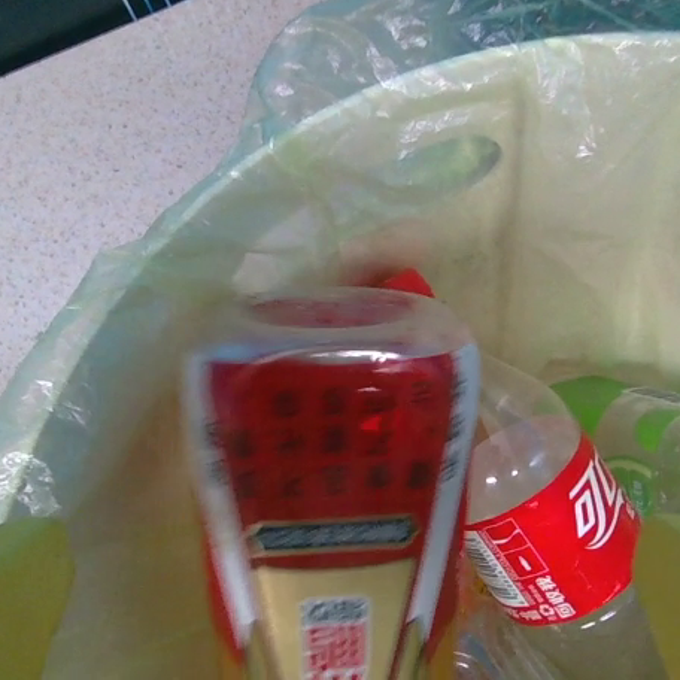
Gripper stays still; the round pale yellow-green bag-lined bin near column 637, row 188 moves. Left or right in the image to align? left
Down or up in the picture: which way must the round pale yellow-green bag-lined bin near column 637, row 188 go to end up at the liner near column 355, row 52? up
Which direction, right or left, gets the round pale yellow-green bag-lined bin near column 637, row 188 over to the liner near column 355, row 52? left
